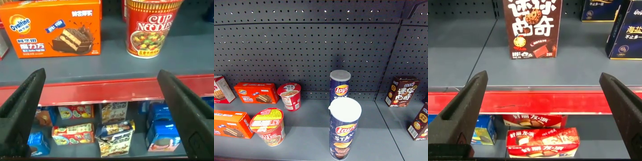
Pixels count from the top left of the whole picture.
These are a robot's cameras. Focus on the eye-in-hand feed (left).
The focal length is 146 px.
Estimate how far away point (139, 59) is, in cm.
27.0
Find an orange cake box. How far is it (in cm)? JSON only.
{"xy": [51, 29], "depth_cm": 24.9}
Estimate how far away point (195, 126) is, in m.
0.080
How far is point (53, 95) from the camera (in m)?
0.243
